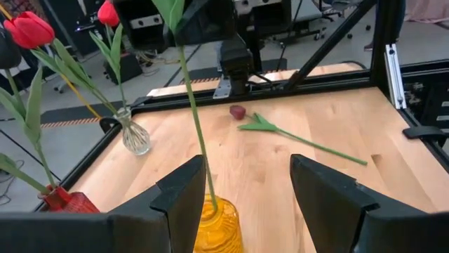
The distance separating the red vase @ (66, 202) from the fingertips is 34.8 cm.
The along-axis distance from the fingertips to the yellow vase @ (219, 235) works out to 10.5 cm.
Looking down the gripper's axis, the fingertips are behind the green stem @ (360, 161) by 26.0 cm.
